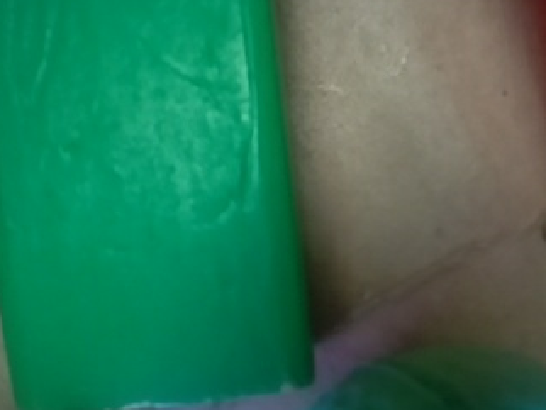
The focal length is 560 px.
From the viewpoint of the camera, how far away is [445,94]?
0.077 metres

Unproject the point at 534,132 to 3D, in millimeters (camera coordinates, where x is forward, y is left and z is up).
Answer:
(75, -36, 10)

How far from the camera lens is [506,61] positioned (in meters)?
0.076

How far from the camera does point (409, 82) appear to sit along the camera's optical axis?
7.8 centimetres

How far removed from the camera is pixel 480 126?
3.00 inches

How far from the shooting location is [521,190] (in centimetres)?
7.5

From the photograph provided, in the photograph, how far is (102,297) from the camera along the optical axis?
0.216 ft

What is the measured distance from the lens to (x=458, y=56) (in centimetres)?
7.7

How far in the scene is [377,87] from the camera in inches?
3.08

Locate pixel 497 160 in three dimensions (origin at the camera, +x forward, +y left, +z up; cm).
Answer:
(7.6, -3.1, 0.6)

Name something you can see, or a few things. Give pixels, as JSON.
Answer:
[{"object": "green block", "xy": [133, 126]}]
